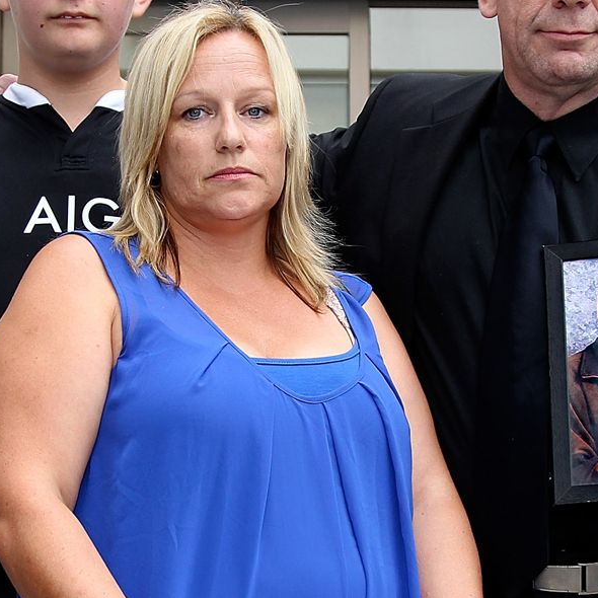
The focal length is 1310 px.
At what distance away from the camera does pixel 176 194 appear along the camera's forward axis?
204cm

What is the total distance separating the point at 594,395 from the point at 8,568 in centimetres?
95

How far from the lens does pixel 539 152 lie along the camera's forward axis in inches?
95.7

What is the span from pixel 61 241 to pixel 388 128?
3.01 feet

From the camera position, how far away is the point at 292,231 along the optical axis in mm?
2174

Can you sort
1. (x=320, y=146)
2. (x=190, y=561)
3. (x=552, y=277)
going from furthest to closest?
(x=320, y=146) → (x=552, y=277) → (x=190, y=561)

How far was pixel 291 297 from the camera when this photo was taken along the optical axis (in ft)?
6.91

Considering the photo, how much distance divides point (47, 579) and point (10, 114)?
41.8 inches

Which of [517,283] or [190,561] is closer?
[190,561]

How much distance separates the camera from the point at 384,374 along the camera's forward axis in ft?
6.75

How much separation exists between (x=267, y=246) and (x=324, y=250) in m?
0.16

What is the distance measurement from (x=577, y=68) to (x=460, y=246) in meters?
0.38

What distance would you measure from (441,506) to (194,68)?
0.79 metres

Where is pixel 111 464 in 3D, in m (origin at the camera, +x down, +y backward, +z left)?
(0.23, -1.82, 0.26)

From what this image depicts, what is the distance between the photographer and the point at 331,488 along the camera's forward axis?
73.5 inches

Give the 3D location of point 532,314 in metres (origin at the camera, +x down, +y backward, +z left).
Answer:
(0.03, -2.26, -0.41)

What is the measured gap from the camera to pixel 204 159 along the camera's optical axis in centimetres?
200

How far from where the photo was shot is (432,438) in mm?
2142

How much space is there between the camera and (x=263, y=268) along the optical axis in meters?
2.14

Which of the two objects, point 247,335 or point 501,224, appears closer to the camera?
point 247,335

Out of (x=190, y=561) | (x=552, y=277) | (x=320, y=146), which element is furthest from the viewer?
(x=320, y=146)

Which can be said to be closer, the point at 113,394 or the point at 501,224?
the point at 113,394

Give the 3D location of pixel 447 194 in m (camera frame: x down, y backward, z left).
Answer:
(-0.20, -2.48, -0.28)
